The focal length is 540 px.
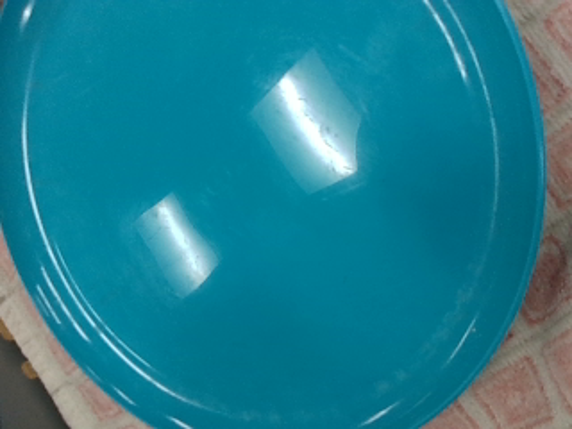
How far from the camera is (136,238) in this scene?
18.0cm

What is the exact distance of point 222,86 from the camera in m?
0.156

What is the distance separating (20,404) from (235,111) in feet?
0.476

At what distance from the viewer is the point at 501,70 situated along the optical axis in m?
0.122

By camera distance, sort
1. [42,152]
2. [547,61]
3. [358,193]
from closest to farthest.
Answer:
[547,61] → [358,193] → [42,152]

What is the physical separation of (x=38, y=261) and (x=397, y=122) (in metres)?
0.137

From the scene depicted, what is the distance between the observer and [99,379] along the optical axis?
0.193 m

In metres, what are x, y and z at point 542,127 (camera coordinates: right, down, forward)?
(0.053, -0.019, 0.119)

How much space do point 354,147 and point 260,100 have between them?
0.030 m

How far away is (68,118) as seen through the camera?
0.181 m

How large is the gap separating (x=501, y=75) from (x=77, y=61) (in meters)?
0.128

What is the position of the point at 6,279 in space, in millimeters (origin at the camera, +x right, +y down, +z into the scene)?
(-112, 26, 213)

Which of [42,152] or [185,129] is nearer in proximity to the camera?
[185,129]

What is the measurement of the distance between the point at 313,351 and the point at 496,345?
0.051m

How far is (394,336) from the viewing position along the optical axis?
14.8 centimetres

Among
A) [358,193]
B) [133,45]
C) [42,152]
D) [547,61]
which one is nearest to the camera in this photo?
[547,61]

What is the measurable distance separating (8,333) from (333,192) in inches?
5.96

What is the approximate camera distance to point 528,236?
125mm

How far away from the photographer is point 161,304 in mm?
181

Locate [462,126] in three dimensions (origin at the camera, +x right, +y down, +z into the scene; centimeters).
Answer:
(4.0, -2.1, 13.0)

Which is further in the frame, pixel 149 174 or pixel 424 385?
pixel 149 174

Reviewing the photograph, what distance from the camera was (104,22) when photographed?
168 mm

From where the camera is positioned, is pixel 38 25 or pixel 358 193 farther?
pixel 38 25
